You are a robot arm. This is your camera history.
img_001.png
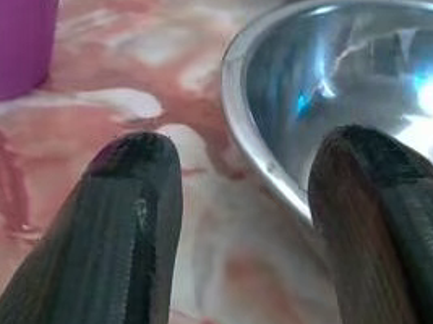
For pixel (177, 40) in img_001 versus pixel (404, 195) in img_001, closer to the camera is pixel (404, 195) in img_001.
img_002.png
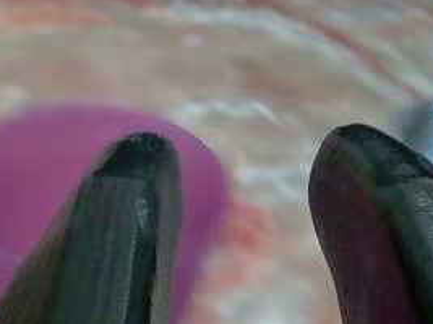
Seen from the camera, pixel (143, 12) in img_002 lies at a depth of 50 centimetres.
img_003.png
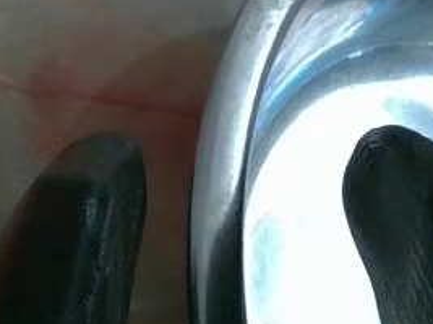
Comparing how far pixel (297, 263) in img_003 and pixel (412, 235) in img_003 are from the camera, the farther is pixel (297, 263) in img_003.
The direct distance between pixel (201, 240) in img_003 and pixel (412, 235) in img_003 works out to 3 centimetres.
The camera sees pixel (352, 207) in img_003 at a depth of 10 centimetres.
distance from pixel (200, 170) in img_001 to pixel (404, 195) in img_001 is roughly 17 centimetres
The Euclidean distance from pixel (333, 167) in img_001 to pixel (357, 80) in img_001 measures 17 centimetres.
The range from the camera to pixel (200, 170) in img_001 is 25 centimetres.
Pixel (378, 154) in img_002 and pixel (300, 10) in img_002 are 49 centimetres apart.
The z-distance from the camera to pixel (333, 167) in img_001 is 10 centimetres.
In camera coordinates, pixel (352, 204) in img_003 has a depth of 10 centimetres.
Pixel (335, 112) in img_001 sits 26 centimetres from the camera.
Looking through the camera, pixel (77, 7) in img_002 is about 48 centimetres away.
